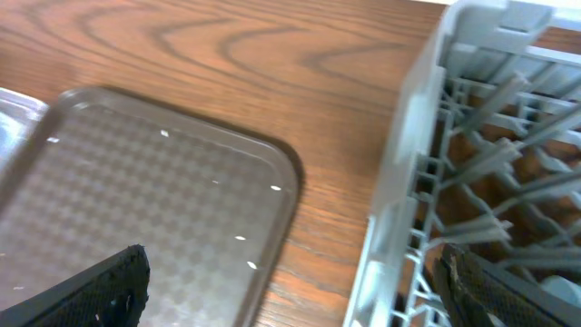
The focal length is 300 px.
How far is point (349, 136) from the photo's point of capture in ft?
0.970

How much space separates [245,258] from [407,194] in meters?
0.159

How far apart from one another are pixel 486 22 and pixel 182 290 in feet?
1.088

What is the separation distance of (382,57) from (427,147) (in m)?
0.173

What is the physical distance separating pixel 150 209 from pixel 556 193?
0.343m

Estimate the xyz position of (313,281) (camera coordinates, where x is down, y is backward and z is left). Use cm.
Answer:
(10.5, -25.8, -2.3)

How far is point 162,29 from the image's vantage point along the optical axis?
0.364 m

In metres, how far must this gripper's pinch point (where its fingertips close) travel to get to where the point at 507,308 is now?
0.058

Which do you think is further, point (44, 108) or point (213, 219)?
point (44, 108)

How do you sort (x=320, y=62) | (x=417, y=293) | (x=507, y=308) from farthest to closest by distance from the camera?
(x=320, y=62) > (x=417, y=293) > (x=507, y=308)

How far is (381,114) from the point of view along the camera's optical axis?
11.76 inches

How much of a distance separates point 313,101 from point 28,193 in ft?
1.046

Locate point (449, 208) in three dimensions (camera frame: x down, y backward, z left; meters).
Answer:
(0.041, -0.257, -0.142)

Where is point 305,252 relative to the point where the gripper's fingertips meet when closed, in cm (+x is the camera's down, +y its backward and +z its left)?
(4.7, -17.2, -1.6)

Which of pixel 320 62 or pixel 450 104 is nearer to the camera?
pixel 450 104

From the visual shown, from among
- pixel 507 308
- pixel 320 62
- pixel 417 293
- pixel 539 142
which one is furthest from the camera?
pixel 320 62

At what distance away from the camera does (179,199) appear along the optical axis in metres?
0.291

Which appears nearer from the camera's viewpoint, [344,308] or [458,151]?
[344,308]

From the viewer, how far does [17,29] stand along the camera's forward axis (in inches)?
15.35

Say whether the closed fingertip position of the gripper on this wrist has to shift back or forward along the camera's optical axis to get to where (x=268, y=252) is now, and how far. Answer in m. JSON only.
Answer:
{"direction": "forward", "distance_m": 0.171}

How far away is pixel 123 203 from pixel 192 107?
12.3 centimetres

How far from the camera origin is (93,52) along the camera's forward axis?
365 millimetres

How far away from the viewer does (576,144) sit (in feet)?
0.846

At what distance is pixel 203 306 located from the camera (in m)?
0.259

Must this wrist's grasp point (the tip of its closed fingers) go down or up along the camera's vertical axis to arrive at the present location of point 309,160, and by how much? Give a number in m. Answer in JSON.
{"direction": "up", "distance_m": 0.037}

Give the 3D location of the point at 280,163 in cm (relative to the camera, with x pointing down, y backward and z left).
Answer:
(0.2, -28.9, 0.7)

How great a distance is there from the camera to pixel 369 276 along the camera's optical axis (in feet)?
0.656
